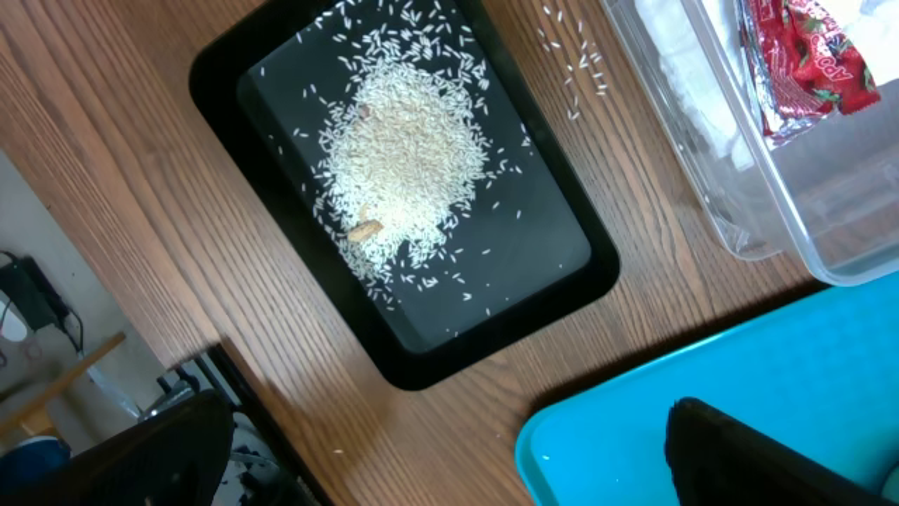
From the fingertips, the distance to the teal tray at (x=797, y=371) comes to 377 mm.
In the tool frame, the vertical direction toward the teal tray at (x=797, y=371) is down.
